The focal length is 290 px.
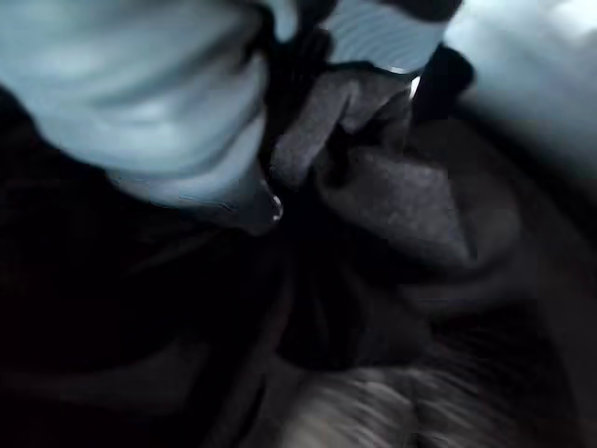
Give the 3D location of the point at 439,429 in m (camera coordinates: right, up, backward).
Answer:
(0.053, -0.065, -0.100)

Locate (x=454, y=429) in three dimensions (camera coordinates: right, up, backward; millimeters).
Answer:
(57, -64, -98)

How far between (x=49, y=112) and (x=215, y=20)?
0.154ft

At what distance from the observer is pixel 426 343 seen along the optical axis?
7.9cm

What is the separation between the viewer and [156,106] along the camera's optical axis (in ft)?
0.236

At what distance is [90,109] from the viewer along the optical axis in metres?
0.071

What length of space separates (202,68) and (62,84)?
1.21 inches

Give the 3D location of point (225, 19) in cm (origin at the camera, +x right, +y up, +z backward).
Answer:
(-1.3, 4.9, -6.6)

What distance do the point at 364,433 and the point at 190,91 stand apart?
119mm

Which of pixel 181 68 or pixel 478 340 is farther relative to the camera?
pixel 478 340

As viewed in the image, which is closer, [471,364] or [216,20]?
[216,20]

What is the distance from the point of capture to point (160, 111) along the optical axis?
2.88 inches

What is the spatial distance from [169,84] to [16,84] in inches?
1.38

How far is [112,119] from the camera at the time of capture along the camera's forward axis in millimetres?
74

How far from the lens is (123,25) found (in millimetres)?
57

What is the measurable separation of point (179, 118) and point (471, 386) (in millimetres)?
134

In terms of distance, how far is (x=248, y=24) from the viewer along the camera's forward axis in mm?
67

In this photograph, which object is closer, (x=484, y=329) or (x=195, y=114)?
(x=195, y=114)

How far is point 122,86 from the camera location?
0.215 ft

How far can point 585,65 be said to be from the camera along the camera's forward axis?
142 millimetres
